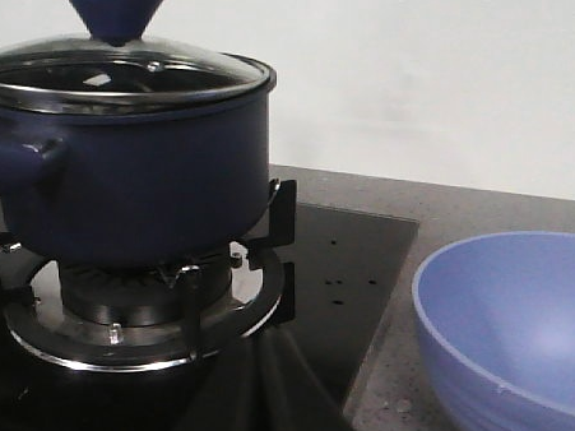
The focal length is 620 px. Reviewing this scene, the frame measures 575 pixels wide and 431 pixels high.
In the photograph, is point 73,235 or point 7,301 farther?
point 7,301

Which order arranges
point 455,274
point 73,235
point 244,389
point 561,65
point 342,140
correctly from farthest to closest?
point 342,140, point 561,65, point 455,274, point 73,235, point 244,389

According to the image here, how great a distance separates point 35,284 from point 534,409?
303 mm

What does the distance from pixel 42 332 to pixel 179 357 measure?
0.08 m

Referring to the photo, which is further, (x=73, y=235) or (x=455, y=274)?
(x=455, y=274)

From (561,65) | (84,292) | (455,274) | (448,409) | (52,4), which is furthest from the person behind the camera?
(52,4)

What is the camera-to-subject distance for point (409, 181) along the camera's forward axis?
0.61 metres

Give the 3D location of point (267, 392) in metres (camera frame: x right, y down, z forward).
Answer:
(-0.003, 0.026, 0.092)

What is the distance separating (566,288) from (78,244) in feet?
0.85

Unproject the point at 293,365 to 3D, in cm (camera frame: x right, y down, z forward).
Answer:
(0.1, 2.3, 9.8)

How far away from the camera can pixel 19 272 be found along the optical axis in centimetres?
40.5

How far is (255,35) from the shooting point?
616 mm

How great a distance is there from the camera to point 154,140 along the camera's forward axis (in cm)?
29.4

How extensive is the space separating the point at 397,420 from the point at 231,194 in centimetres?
14.2

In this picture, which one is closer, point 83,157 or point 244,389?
point 244,389

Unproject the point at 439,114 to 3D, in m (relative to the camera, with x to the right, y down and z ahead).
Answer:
(0.141, -0.094, 0.589)

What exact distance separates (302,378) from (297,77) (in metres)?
0.55

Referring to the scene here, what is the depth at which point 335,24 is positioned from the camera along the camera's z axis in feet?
1.93

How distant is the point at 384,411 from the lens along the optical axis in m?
0.32

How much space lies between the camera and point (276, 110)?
64.1cm

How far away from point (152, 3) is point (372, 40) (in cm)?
29.6

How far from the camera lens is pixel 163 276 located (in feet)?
1.08

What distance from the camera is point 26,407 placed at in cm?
31.2
